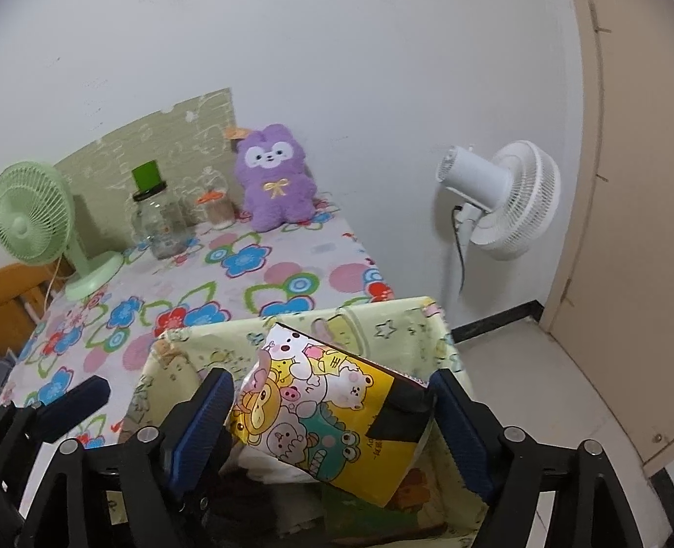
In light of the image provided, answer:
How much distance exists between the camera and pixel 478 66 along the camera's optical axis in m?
0.572

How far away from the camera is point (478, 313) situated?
106.4 cm

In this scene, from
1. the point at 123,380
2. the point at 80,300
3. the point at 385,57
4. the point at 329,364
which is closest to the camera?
the point at 329,364

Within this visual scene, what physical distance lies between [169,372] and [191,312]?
203 millimetres

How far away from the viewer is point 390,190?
719 mm

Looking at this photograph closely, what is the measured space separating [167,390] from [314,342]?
134 millimetres

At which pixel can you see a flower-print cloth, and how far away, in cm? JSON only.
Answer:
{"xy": [255, 271], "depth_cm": 42.9}

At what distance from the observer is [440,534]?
0.118m

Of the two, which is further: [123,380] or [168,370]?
[123,380]

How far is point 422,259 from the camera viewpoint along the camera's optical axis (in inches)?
33.63

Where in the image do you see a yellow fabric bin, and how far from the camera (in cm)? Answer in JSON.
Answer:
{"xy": [382, 320], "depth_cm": 19.1}

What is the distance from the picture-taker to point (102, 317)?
15.43 inches

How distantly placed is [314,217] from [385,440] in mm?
500

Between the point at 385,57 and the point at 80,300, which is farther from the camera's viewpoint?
the point at 385,57

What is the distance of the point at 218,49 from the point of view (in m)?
0.455

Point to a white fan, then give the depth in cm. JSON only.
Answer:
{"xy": [504, 198], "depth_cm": 55.7}

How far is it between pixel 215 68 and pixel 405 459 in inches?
26.74

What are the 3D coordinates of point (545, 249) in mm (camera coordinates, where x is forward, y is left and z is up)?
(961, -804, 107)

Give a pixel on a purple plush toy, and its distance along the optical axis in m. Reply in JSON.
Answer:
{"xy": [277, 183], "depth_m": 0.517}

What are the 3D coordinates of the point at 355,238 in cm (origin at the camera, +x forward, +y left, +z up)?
(47.3, -2.9, 5.7)

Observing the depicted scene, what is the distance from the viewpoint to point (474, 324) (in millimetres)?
1100

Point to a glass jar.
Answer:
[157, 222]

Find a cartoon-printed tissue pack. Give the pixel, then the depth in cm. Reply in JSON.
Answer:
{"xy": [323, 413], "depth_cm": 9.6}
